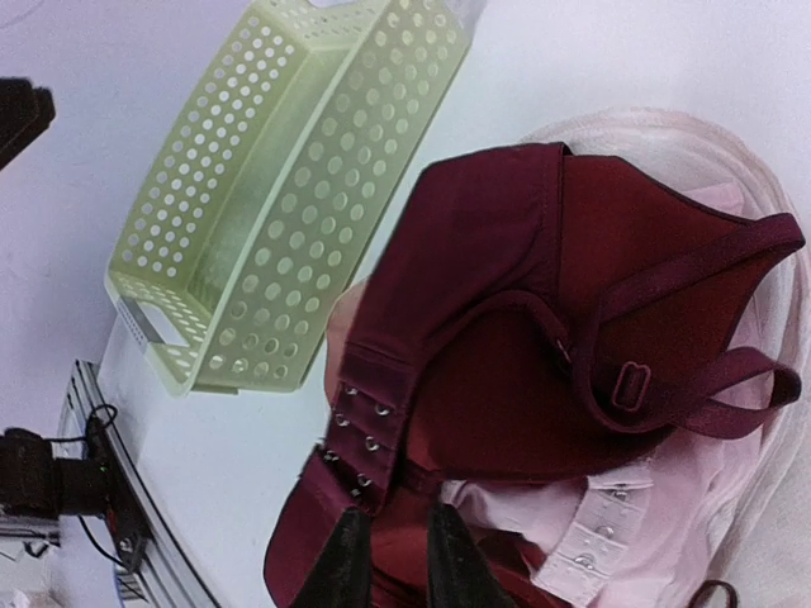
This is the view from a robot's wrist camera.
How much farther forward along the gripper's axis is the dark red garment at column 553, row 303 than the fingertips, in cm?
About 6.6cm
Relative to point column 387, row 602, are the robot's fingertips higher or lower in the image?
Higher
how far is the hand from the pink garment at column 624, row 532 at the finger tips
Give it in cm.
About 6.5cm
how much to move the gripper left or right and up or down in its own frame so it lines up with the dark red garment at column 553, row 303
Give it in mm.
53mm to the right, then 25mm up
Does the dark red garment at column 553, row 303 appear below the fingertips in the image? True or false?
False
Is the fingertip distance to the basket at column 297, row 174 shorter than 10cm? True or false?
False
